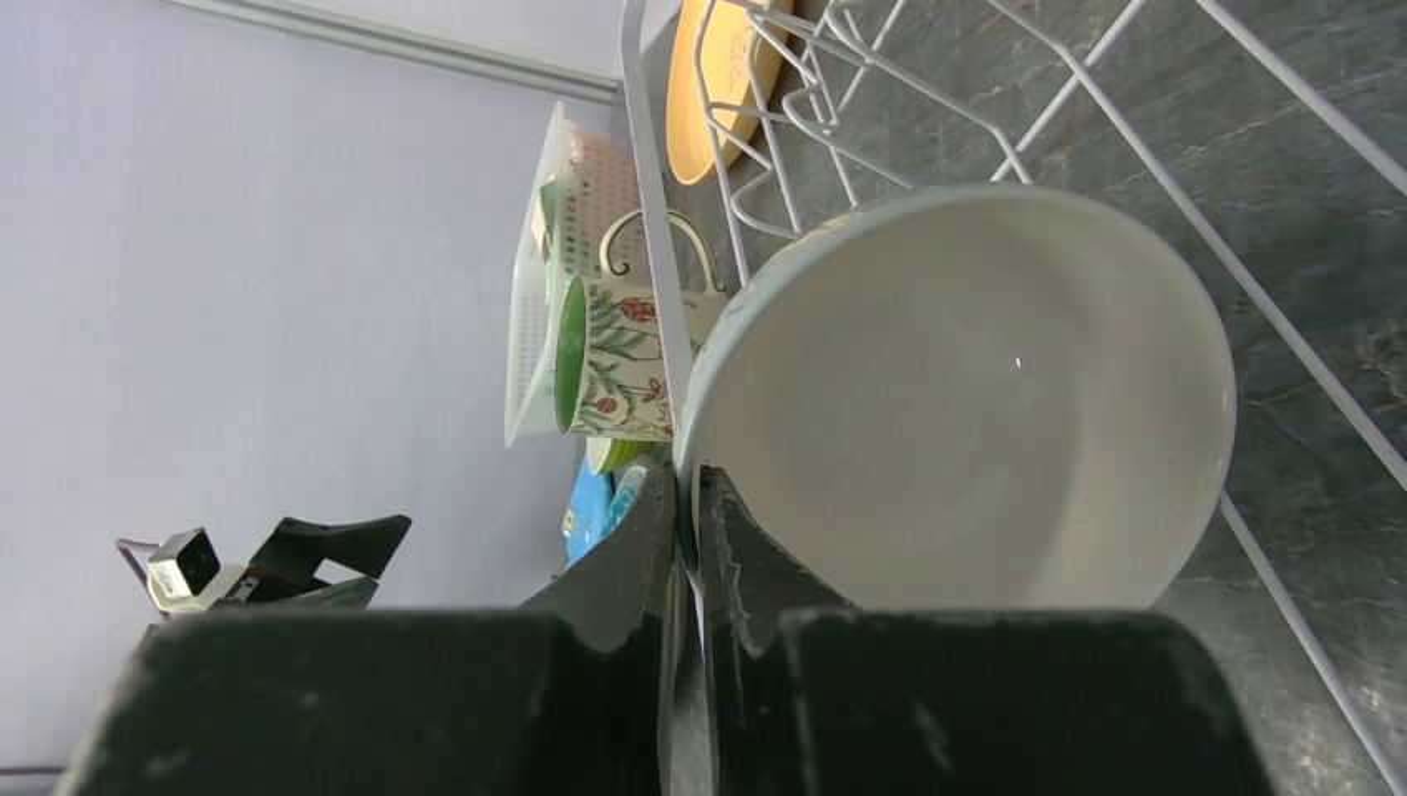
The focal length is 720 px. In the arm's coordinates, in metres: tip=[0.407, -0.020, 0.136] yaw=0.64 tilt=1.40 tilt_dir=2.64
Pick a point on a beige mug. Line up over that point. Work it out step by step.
Beige mug: at (608, 390)
Spot straight below the gripper: (954, 492)
Offset right in the image ≈ -0.263 m
Offset up in the image ≈ 0.081 m
Image right, in the arm's axes = (cos(yaw), sin(yaw)) = (cos(0.64), sin(0.64)) = (0.802, 0.597)
Image up, in the arm's axes = (-sin(yaw), cos(yaw)) = (-0.597, 0.802)
Move = offset right * image right + offset up * image up = -0.263 * (0.802, 0.597) + 0.081 * (-0.597, 0.802) = (-0.259, -0.092) m
New position = tip + move = (0.407, -0.020) + (-0.259, -0.092) = (0.148, -0.112) m
Distance to move = sqrt((-0.259)^2 + (-0.092)^2) = 0.275 m
Already lined up (within 0.02 m)? 0.275 >= 0.02, so no
